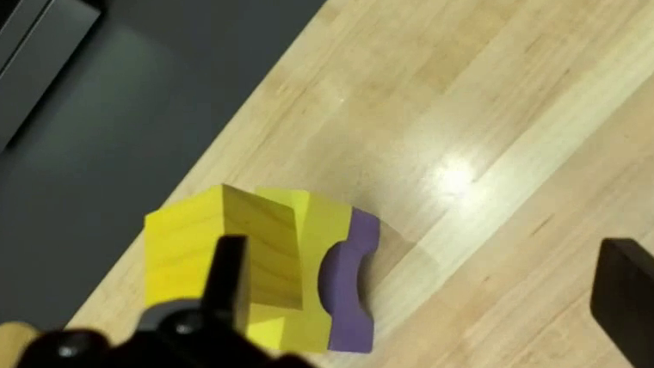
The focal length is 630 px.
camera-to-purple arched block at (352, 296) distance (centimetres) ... 33
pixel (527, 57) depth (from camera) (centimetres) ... 34
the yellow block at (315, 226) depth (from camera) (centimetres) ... 31
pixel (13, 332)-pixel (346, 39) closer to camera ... pixel (346, 39)
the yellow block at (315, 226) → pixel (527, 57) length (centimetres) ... 15
